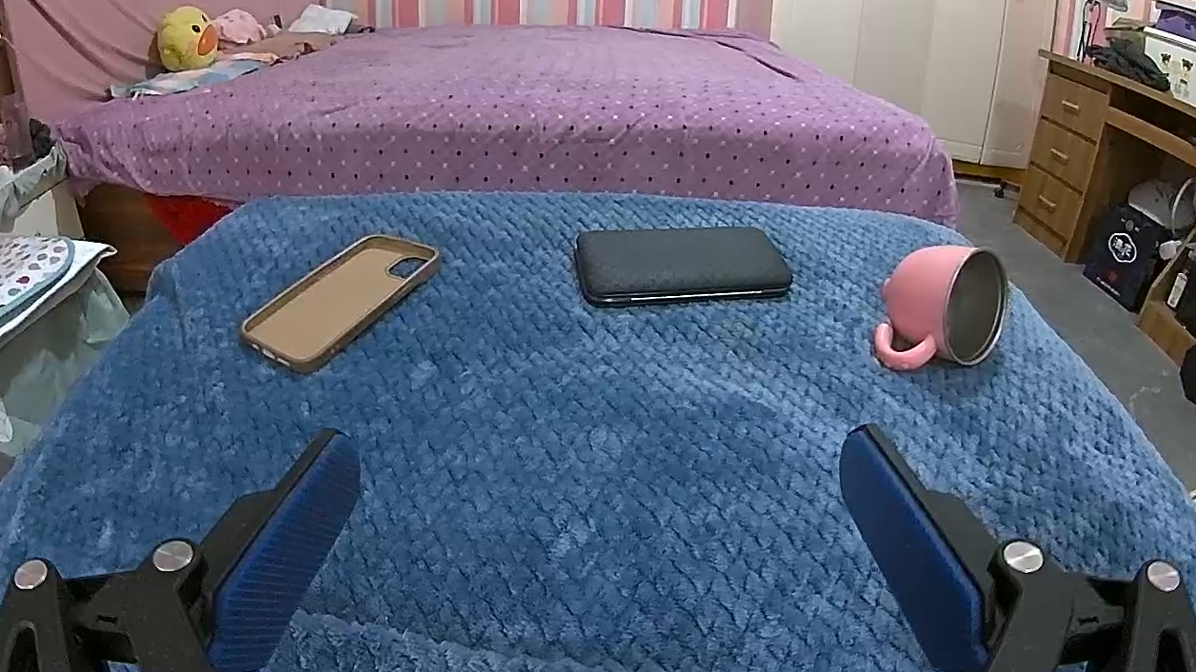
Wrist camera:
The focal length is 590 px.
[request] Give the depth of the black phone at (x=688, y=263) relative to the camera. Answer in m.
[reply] Around 0.420 m.
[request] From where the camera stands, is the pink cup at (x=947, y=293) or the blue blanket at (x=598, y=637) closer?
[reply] the blue blanket
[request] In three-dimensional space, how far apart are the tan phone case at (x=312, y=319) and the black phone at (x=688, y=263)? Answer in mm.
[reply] I get 263 mm.
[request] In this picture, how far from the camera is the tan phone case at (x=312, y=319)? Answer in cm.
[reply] I'd estimate 35.3 cm.
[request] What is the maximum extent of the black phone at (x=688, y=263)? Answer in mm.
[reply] Approximately 156 mm.
